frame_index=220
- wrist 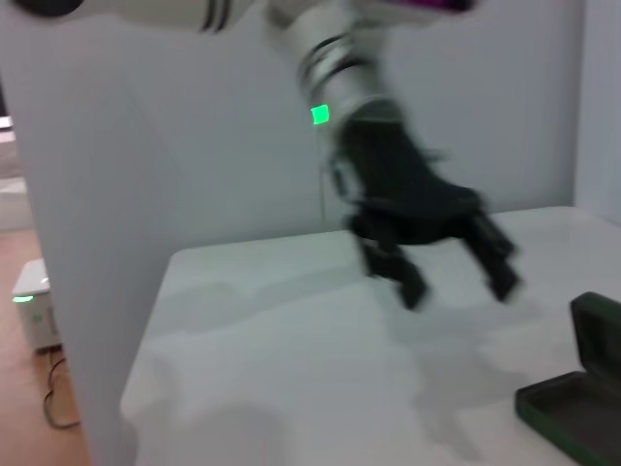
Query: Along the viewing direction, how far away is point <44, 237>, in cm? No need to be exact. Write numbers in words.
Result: Eighty-one centimetres
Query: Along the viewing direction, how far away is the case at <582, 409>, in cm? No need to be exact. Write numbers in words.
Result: Forty-one centimetres
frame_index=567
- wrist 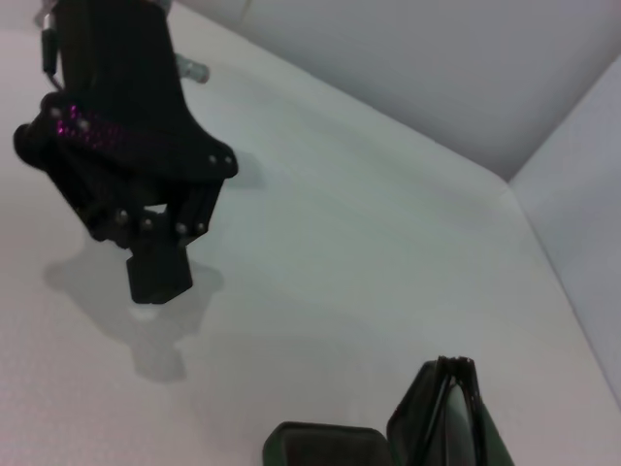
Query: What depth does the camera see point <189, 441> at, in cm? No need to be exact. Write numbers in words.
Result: Thirty centimetres
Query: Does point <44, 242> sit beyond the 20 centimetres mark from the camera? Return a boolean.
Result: True
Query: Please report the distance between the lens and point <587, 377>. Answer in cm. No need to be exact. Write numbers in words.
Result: Fifty-seven centimetres
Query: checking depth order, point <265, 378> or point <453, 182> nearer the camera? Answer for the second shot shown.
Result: Point <265, 378>
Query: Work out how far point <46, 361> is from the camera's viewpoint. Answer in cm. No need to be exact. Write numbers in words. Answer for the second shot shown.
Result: Twenty-nine centimetres
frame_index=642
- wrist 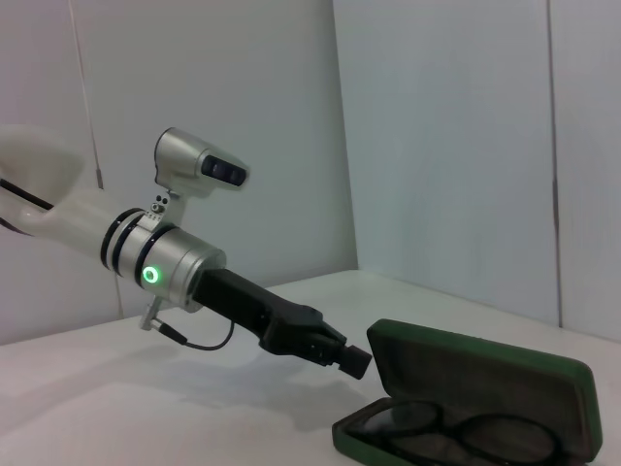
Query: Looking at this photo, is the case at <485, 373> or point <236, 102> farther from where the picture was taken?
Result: Point <236, 102>
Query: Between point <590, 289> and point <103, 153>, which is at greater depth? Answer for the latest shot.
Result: Point <103, 153>
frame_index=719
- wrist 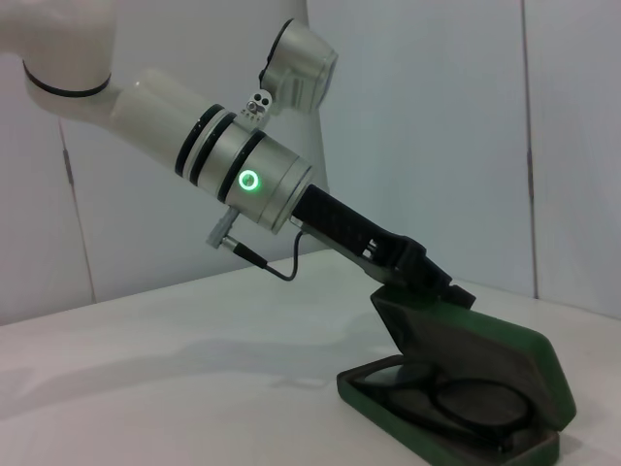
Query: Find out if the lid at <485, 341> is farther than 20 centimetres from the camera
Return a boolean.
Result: True
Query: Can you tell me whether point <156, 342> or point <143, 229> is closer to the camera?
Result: Point <156, 342>
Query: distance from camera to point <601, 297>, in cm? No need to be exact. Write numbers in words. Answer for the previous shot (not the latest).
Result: Fifty-nine centimetres
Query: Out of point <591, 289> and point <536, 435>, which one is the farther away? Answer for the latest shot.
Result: Point <591, 289>
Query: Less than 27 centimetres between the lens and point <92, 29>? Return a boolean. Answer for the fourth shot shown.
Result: False
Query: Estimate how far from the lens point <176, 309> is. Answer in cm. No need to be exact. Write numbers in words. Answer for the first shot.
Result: Sixty-three centimetres
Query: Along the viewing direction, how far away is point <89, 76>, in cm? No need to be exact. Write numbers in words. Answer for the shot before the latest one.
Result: Seventy-six centimetres
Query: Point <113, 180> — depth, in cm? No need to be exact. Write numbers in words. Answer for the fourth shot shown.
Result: Seventy-nine centimetres
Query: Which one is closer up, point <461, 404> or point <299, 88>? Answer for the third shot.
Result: Point <461, 404>
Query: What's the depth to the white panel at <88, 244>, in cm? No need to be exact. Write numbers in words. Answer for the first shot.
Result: Eighty-two centimetres
